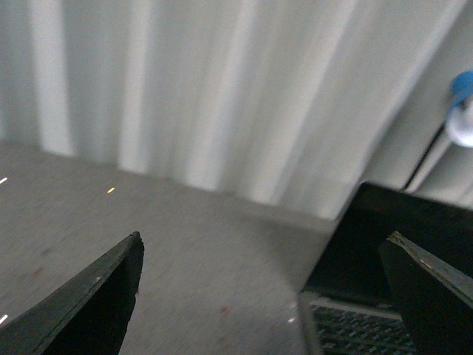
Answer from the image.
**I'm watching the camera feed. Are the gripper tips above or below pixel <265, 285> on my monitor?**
above

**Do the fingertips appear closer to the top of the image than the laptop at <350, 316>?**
yes

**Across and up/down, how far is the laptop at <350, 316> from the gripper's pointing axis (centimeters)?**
17.1 cm to the right / 34.2 cm down

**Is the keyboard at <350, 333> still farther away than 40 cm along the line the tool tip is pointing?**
no

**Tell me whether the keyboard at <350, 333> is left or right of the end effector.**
right

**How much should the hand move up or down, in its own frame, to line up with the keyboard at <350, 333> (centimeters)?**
33.7 cm down

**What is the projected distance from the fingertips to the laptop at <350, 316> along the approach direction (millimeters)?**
215 mm

